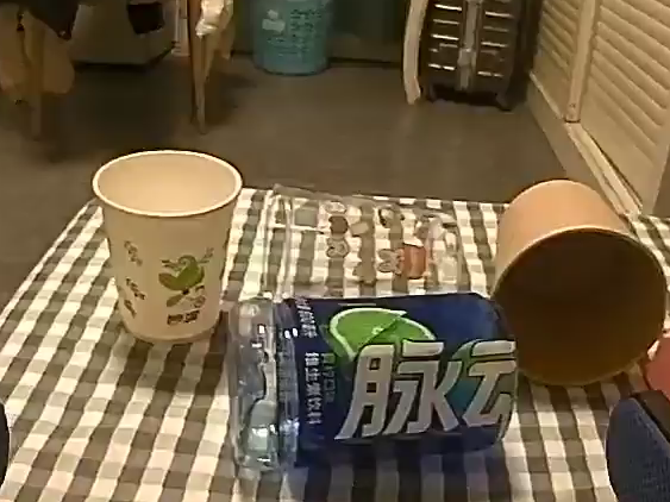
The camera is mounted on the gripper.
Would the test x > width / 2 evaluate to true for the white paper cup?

no

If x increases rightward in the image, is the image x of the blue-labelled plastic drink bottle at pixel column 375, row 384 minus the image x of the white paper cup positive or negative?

positive

